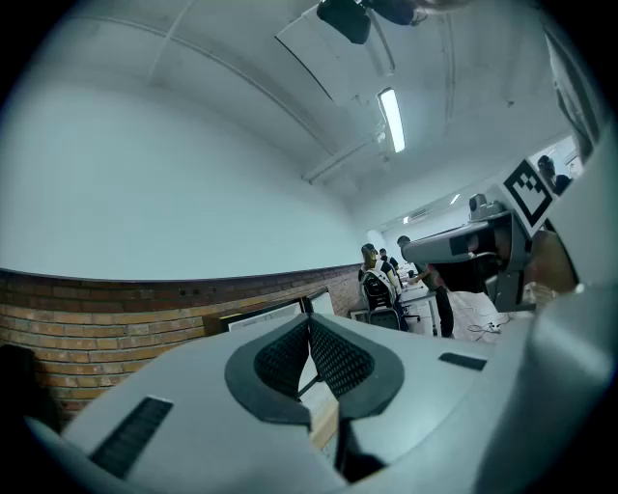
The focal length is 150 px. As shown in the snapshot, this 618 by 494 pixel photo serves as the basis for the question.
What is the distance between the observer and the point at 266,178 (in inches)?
53.06

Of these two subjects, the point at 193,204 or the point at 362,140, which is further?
the point at 362,140

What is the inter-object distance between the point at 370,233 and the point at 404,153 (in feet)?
6.721

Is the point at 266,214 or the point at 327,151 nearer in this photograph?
the point at 266,214

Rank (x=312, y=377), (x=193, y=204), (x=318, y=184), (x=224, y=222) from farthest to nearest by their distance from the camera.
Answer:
(x=318, y=184) > (x=224, y=222) > (x=193, y=204) > (x=312, y=377)

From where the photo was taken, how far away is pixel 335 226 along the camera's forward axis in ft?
7.704

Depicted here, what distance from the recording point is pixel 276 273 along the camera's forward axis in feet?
3.543

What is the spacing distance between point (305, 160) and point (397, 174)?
2.148 meters

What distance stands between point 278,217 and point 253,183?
37.5 cm

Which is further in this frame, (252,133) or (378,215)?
(378,215)

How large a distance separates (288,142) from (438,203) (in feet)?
10.860

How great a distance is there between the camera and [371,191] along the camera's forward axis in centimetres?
314.1

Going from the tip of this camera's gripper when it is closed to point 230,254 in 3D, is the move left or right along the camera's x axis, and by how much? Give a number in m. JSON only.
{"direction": "left", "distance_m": 0.481}

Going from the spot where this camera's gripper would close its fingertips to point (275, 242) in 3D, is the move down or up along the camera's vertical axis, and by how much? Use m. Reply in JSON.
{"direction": "up", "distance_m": 0.076}

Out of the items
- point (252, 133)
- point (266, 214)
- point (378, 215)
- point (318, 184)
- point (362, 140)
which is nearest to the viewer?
point (266, 214)

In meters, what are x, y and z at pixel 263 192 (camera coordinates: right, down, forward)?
(-0.411, -0.480, 1.242)

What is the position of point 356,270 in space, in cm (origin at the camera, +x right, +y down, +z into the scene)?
(98.9, 52.0, 289.4)

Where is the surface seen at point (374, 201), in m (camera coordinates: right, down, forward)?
(1.510, -1.026, 3.126)

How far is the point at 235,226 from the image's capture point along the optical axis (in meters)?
0.909

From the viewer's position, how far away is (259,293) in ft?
3.363

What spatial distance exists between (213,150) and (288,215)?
0.883m

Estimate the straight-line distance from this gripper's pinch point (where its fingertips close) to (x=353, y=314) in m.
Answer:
2.243

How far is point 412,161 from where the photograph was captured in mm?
2563

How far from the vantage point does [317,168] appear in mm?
1932

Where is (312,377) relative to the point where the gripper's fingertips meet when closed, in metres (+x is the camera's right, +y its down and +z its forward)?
(0.011, 0.631, 0.489)

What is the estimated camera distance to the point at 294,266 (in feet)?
4.109

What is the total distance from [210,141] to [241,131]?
1.719ft
